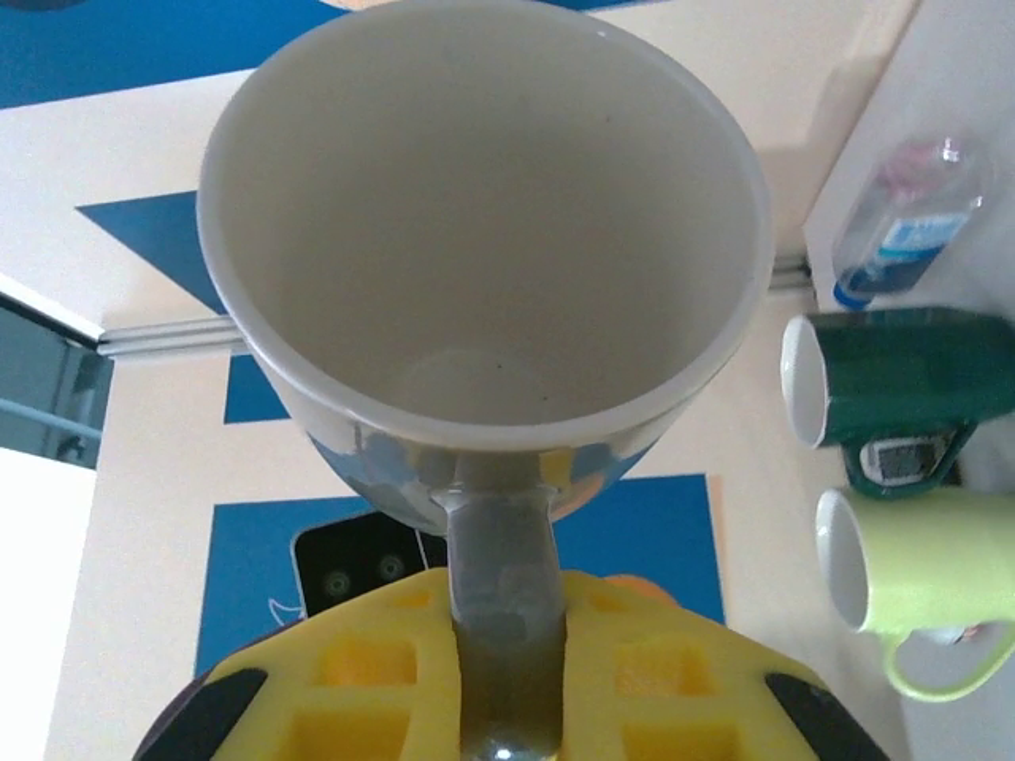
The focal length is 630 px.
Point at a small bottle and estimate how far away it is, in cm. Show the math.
Pixel: (925, 191)
Edge pixels: (864, 188), (940, 250)
Size in the image = √((940 - 864)² + (250 - 188)²) = 98 px
Actual size ≈ 6.1 cm
Distance from the camera = focal length · actual size / size in the image = 630 · 6.1 / 98 = 39.2 cm
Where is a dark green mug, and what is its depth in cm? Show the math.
Pixel: (879, 381)
Edge pixels: (897, 309), (897, 497)
Size in the image = 497 - 309 = 188 px
Actual size ≈ 10.8 cm
Distance from the camera = focal length · actual size / size in the image = 630 · 10.8 / 188 = 36.2 cm
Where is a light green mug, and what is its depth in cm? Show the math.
Pixel: (925, 562)
Edge pixels: (915, 497), (915, 698)
Size in the image = 698 - 497 = 201 px
Actual size ≈ 10.8 cm
Distance from the camera = focal length · actual size / size in the image = 630 · 10.8 / 201 = 33.9 cm
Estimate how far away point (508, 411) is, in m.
0.147
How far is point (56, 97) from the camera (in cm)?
49.6
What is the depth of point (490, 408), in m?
0.148
